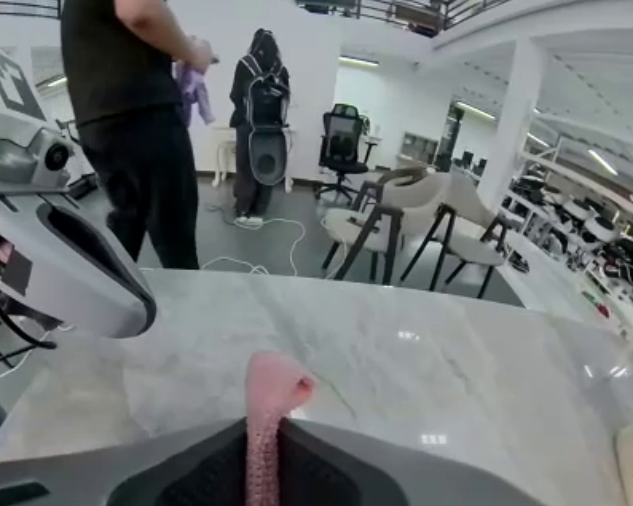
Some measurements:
1. What's the camera depth reading for the cloth at [265, 444]?
Depth: 73mm.
2. Between pixel [214, 185] and pixel [120, 348], what's closest to the camera?
Pixel [120, 348] is closer to the camera.
3. From the camera, how far is pixel [236, 299]?
230mm.
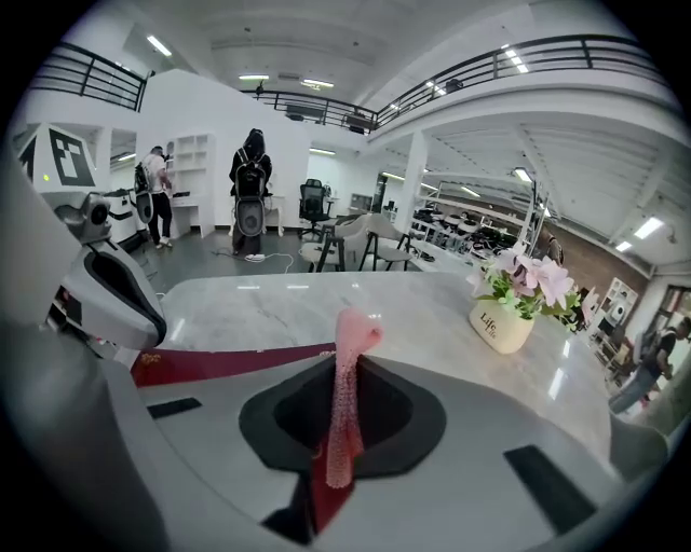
4. What's the camera depth reading for the cloth at [346, 398]?
Depth: 84mm.
5. Between pixel [205, 336] and the book at [233, 361], what's closest to the camera?
The book at [233, 361] is closer to the camera.
6. From the camera, how far is pixel [216, 204]?
2550mm.
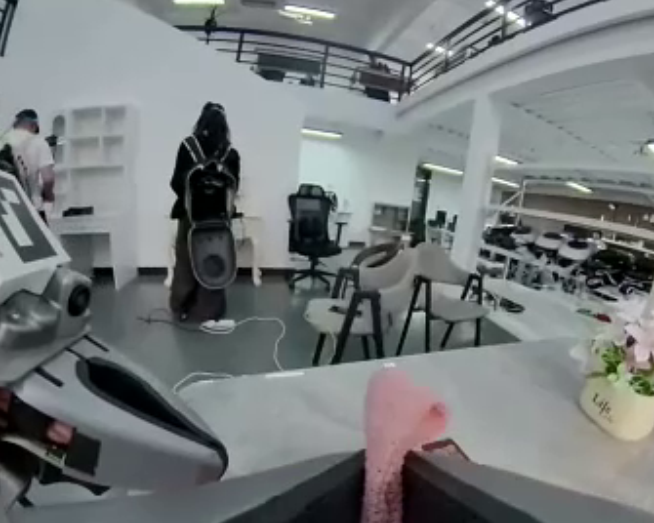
7. What's the camera depth reading for pixel [301, 420]?
Depth: 335mm.
8. Between pixel [264, 57] and the cloth at [389, 473], what's closest to the camera?
The cloth at [389, 473] is closer to the camera.
9. From the camera, how far is pixel [362, 86]?
4708mm.
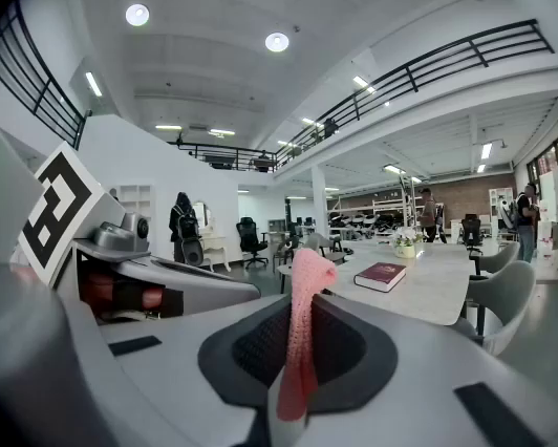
10. What's the camera depth reading for the pink cloth at [303, 330]?
Depth: 89mm.
11. Between pixel [369, 115] and pixel [227, 198], what's closest to the camera?
Pixel [369, 115] is closer to the camera.
12. From the camera, how far is pixel [340, 342]?
64mm.
